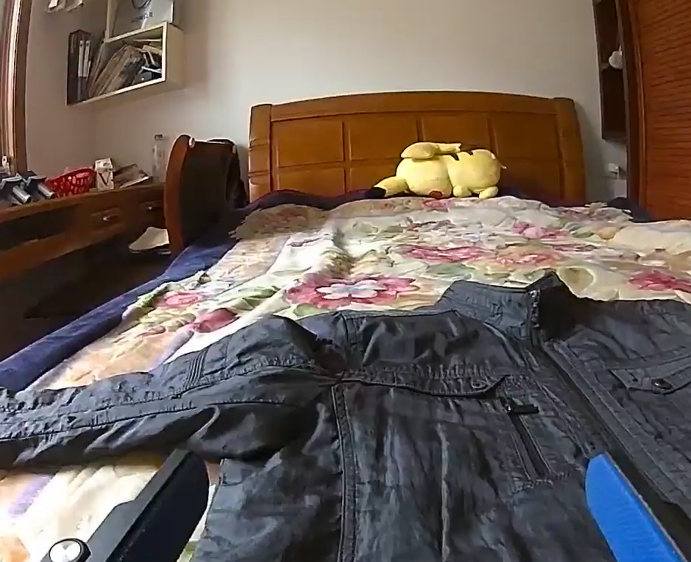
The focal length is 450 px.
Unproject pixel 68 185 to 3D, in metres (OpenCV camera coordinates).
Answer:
(-1.035, -0.378, 1.443)

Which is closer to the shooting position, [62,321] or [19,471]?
[19,471]

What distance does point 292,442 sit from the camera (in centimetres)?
28.8

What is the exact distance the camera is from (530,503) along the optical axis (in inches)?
8.14

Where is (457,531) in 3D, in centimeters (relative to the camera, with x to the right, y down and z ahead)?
(5.3, 12.3, 19.6)

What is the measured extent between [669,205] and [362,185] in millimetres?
1129

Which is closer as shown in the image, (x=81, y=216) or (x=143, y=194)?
(x=81, y=216)

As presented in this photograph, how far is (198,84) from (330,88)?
23.24 inches

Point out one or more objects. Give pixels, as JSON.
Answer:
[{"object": "wooden headboard", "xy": [414, 137]}, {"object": "floral bedspread", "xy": [480, 247]}]

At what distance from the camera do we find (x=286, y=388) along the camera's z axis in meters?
0.325

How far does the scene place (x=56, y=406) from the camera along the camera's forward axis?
1.120 ft

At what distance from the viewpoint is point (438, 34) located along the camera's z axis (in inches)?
67.21

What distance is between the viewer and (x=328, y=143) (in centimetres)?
176.5

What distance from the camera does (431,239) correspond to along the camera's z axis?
1.115 m

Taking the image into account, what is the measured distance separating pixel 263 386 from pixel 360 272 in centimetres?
50.2

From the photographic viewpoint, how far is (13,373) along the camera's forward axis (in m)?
0.442

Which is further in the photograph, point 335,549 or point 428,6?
point 428,6

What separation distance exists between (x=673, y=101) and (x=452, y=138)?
87.1cm
